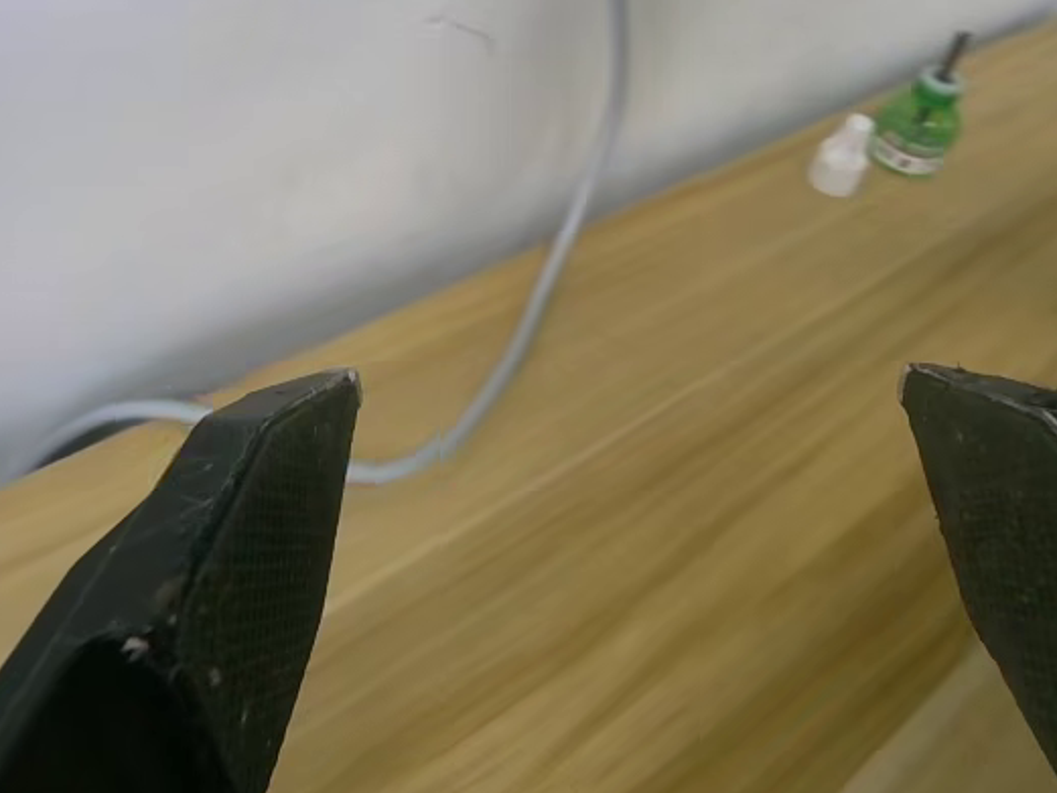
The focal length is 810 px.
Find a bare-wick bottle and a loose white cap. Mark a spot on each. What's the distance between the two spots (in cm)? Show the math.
Bare-wick bottle: at (922, 126), depth ≈ 41.9 cm
Loose white cap: at (842, 155), depth ≈ 40.3 cm
Offset in the image plane ≈ 5.1 cm
Depth offset = 41.9 - 40.3 = 1.6 cm
Straight-line distance = sqrt(offset in the image plane^2 + depth offset^2) = sqrt(5.1^2 + 1.6^2) = 5.3 cm
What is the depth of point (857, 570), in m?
0.28
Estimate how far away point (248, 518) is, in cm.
6.9
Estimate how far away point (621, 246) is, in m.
0.37
